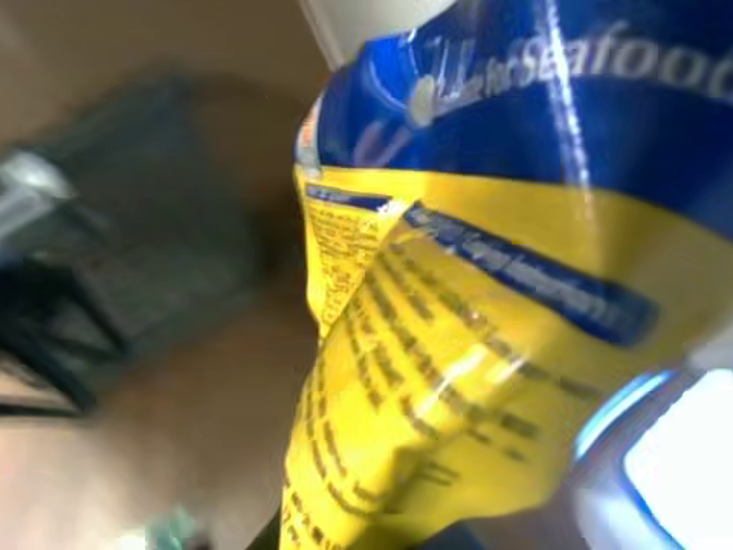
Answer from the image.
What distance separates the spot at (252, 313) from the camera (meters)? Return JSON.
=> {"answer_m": 0.638}
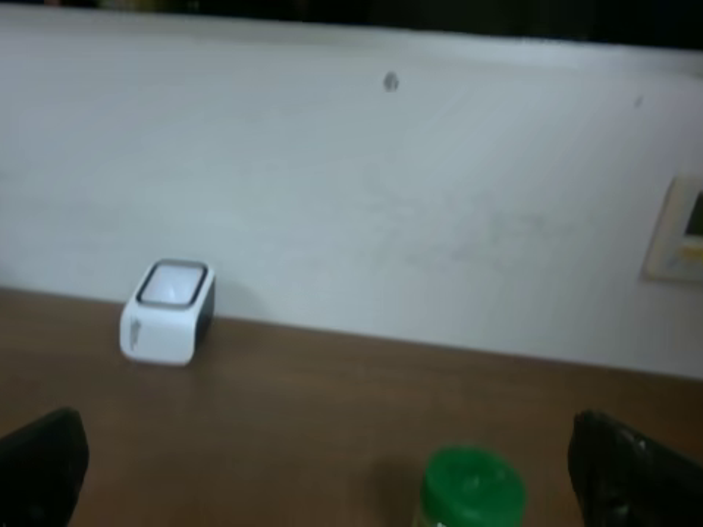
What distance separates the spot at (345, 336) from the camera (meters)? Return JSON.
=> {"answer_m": 0.665}
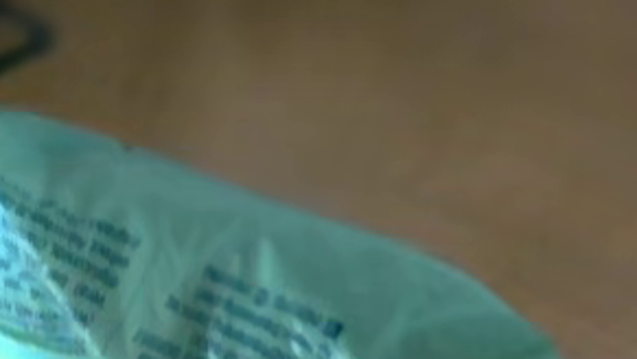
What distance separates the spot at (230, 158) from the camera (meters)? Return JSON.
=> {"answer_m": 0.508}
